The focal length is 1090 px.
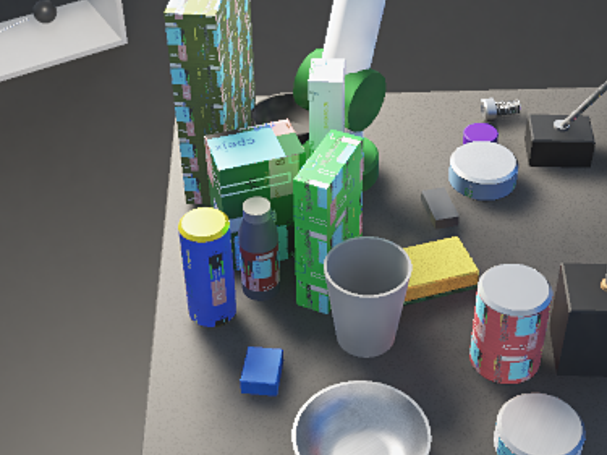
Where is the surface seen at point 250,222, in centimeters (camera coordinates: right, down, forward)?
(-5.7, -0.5, 116.1)

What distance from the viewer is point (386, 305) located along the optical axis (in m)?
1.098

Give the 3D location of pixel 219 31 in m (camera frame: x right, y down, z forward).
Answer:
(-0.092, -0.215, 1.196)

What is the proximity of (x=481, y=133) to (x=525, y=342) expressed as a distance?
0.409 m

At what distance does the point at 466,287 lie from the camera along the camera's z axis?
1229mm

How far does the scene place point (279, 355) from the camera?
1.140 m

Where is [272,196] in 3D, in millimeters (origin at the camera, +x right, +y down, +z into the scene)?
(-34, -34, 1208)

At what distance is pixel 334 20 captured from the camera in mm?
1254

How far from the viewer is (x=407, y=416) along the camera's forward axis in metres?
1.074

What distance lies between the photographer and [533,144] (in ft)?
4.507

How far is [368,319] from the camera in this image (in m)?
1.111

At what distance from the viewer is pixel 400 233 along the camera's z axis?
1.307 metres

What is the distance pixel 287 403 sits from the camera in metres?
1.118
